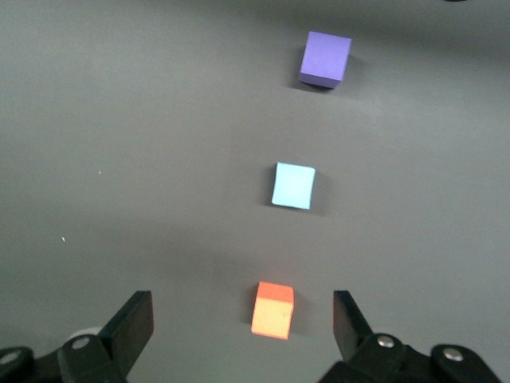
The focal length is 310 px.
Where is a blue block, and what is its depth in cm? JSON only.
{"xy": [293, 185], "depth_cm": 48.1}
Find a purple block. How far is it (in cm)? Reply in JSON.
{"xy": [325, 58], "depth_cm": 44.9}
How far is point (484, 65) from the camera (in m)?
0.482
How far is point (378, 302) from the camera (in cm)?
54.5
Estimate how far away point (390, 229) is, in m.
0.527
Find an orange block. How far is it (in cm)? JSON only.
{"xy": [272, 309], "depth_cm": 50.5}
